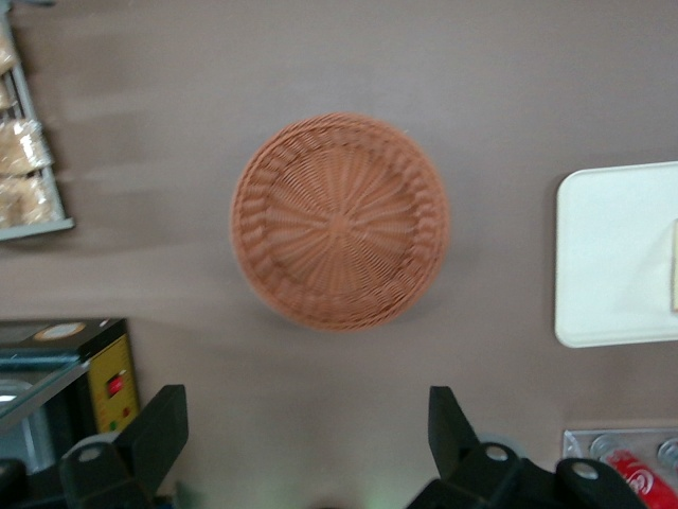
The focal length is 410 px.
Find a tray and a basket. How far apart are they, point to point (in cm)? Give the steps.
Tray: at (614, 256), depth ≈ 59.8 cm
Basket: at (339, 222), depth ≈ 59.2 cm
Gap in the image plane ≈ 40.6 cm
Depth gap = 59.8 − 59.2 = 0.6 cm
Total distance = √(gap in the image plane² + depth gap²) = √(40.6² + 0.6²) = 40.6 cm
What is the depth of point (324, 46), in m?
0.554
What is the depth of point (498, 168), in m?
0.579
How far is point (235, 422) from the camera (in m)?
0.676
